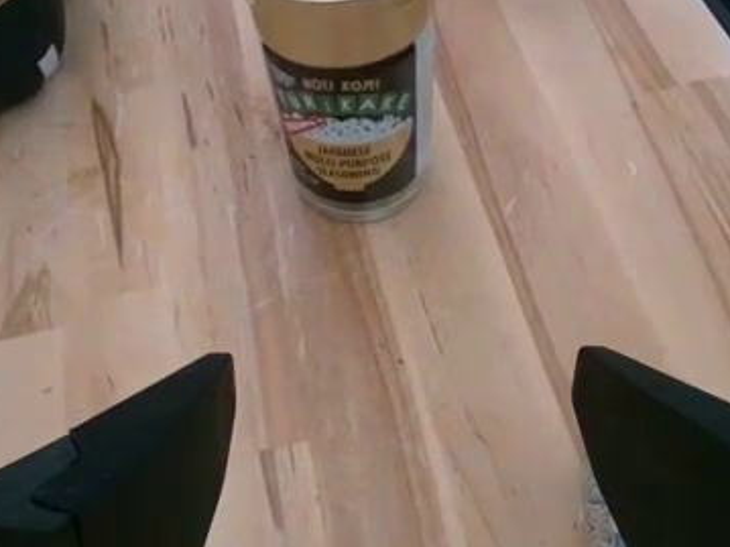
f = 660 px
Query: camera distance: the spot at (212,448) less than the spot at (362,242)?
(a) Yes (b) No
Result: (a)
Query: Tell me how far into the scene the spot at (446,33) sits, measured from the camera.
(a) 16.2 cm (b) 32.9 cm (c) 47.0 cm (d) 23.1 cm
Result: (b)
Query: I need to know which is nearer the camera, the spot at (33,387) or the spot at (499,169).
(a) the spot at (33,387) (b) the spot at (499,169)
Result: (a)
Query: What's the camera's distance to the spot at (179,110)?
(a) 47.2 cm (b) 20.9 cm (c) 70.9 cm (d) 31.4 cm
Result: (d)
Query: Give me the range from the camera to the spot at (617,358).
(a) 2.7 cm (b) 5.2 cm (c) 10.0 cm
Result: (c)
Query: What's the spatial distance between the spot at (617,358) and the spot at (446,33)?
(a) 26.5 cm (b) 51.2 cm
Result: (a)
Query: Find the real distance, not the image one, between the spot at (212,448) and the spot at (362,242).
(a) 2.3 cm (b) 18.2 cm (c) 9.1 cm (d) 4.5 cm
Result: (b)
